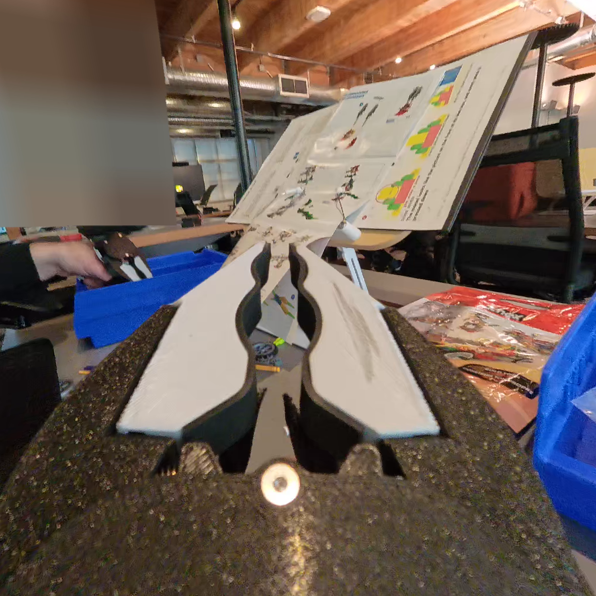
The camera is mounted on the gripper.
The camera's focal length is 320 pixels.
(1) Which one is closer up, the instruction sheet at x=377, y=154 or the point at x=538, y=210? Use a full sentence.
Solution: Between the point at x=538, y=210 and the instruction sheet at x=377, y=154, the nearer to the camera turns out to be the instruction sheet at x=377, y=154.
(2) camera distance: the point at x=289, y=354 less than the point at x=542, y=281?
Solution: Yes.
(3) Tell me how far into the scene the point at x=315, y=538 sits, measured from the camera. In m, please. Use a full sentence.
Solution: The range from the camera to the point at x=315, y=538 is 0.05 meters.
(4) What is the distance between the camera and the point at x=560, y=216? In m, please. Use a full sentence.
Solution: Measured from the camera, the point at x=560, y=216 is 1.22 meters away.
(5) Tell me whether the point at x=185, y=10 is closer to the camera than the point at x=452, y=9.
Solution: Yes.
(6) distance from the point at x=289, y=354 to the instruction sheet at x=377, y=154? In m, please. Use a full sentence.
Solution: Measured point to point, the point at x=289, y=354 and the instruction sheet at x=377, y=154 are 0.31 meters apart.
